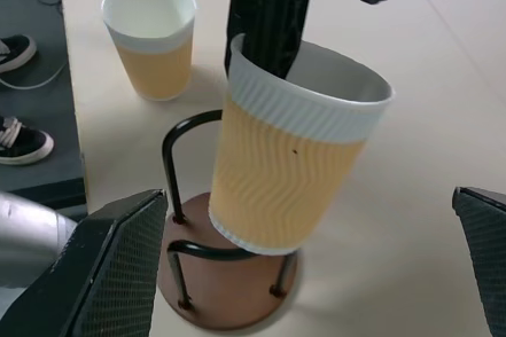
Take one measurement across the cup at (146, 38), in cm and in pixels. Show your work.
True size ≈ 6.1 cm
Edge pixels: (113, 38), (192, 38)
Apparent size = 192 − 113 = 79 px
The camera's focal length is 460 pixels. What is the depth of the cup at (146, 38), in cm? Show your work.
Distance = focal length × true size / apparent size = 460 × 6.1 / 79 = 35.5 cm
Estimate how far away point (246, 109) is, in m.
0.18
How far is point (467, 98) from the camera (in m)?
0.45
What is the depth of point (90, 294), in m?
0.06
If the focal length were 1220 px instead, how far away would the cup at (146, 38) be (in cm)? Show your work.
Distance = focal length × true size / apparent size = 1220 × 6.1 / 79 = 94.2 cm
